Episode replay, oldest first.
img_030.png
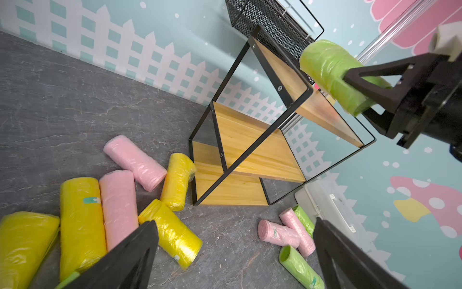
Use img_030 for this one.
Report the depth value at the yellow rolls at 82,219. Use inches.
approximately 10 inches
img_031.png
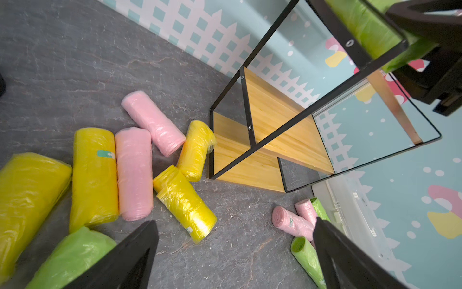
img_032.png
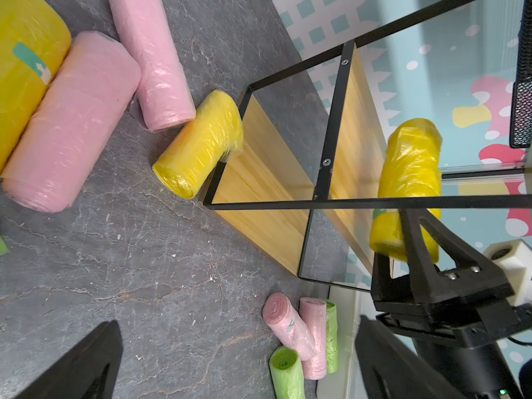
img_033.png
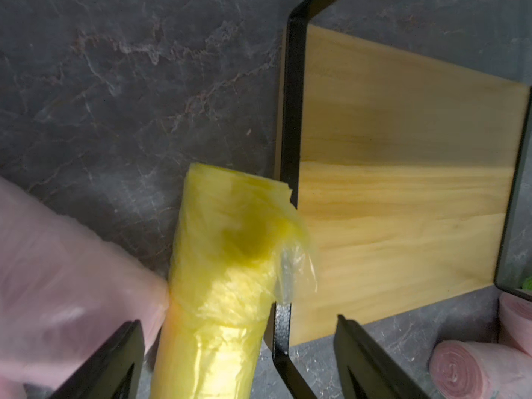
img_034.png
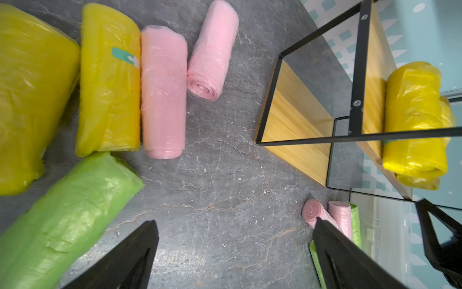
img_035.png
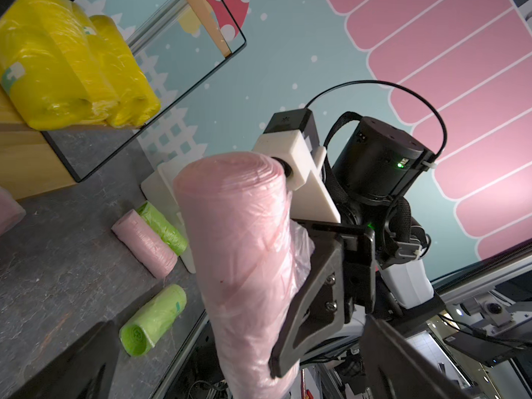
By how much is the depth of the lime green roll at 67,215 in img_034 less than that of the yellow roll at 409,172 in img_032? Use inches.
4 inches
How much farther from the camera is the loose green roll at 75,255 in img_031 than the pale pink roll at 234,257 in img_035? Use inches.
3 inches
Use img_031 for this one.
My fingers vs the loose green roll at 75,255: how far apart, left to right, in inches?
left: 7 inches
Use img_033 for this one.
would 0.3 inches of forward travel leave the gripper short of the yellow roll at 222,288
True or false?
true
